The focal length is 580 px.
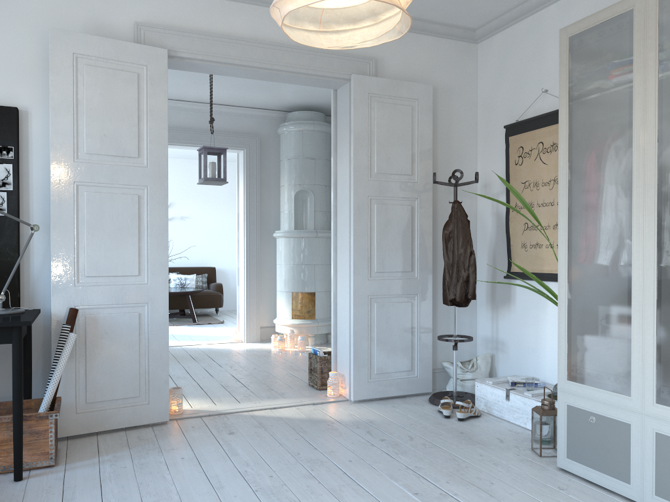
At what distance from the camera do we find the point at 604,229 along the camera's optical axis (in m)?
4.95

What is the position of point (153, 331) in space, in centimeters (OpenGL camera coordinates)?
(-112, -43, -359)

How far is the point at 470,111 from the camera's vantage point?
15.1ft

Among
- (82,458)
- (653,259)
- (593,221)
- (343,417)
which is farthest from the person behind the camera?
(593,221)

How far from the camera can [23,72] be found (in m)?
3.37

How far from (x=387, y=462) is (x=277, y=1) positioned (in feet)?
7.80

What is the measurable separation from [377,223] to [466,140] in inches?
42.5

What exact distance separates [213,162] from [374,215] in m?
1.76

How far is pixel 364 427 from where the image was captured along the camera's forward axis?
359 cm

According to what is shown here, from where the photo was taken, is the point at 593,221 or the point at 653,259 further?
the point at 593,221

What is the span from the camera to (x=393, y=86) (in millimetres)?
4239

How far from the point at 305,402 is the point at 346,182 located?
1.62 meters

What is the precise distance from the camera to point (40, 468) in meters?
2.90

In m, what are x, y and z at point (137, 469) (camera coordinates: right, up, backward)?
(-0.98, -1.03, -2.88)

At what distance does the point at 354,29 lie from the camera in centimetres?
150

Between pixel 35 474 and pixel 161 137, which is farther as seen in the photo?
pixel 161 137

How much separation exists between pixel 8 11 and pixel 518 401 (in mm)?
3809

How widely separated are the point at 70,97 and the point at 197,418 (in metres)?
2.10

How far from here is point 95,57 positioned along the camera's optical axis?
3.39 m

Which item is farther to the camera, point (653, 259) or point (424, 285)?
point (424, 285)

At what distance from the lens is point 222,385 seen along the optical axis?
4.72 metres

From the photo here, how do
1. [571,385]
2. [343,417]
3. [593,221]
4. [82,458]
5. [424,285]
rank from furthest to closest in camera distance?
[593,221]
[424,285]
[343,417]
[82,458]
[571,385]

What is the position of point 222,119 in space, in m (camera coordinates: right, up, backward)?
(-1.34, 1.69, -6.87)
